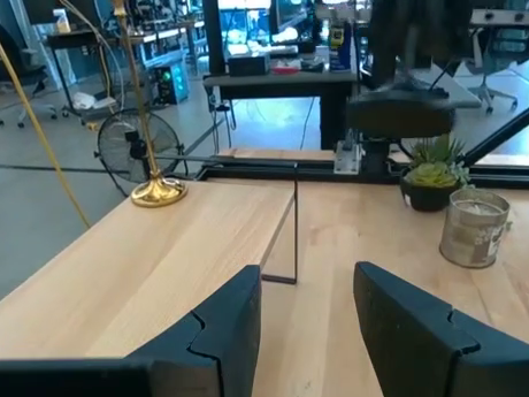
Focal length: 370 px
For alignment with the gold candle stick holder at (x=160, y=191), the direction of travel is left.
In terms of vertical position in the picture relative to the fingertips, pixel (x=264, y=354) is further down.
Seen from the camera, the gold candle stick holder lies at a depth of 0.438 m.
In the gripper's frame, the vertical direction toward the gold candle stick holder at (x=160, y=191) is down.
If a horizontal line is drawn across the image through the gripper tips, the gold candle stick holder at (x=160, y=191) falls above it.
